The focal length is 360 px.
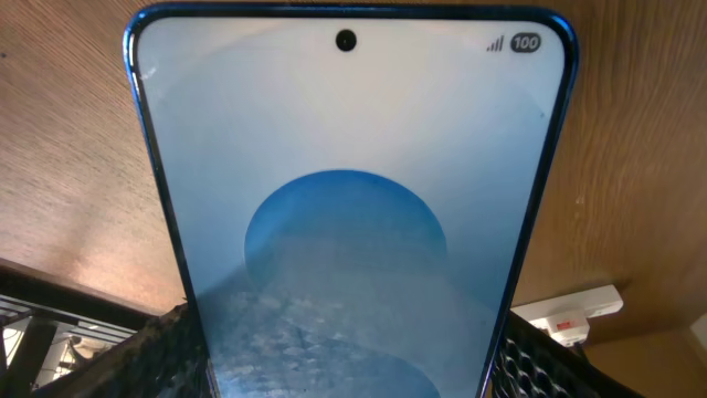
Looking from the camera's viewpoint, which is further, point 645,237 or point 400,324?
point 645,237

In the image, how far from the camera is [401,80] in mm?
63

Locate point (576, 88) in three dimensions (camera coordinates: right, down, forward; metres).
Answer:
(0.138, -0.069, 0.222)

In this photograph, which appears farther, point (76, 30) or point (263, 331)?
point (76, 30)

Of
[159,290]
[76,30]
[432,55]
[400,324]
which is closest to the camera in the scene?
[432,55]

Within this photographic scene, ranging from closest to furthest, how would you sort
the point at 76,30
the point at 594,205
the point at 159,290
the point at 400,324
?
the point at 400,324, the point at 76,30, the point at 594,205, the point at 159,290

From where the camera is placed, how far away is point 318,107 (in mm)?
65

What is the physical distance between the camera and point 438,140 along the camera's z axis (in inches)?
2.64

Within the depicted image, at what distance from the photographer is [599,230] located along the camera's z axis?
1.216 feet

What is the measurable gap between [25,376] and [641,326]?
959 mm

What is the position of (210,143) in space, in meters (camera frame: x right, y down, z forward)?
(-0.028, -0.011, 0.069)

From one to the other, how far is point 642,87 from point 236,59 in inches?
10.49

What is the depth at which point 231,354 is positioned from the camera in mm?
93

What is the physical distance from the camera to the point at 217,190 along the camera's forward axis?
7.3 centimetres

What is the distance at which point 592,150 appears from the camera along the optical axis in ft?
0.89

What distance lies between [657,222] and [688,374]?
0.59 m

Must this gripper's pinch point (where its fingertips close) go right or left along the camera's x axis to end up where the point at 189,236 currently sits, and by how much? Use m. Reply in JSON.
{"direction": "left", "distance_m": 0.035}

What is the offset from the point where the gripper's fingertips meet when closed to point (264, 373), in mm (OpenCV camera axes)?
(-23, 13, 0)

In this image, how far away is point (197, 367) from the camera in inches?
3.59

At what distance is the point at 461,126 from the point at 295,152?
31 mm

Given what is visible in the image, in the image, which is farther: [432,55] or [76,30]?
[76,30]

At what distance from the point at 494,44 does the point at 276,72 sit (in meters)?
0.04

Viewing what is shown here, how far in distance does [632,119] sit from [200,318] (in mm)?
295

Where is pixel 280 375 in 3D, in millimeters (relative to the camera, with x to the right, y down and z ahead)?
(-20, 47, 96)

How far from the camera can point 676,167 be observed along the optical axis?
0.975 feet

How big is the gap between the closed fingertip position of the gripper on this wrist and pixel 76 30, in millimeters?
185

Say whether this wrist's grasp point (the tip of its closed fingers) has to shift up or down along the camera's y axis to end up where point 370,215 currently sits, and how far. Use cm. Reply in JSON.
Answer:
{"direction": "up", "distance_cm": 3.1}
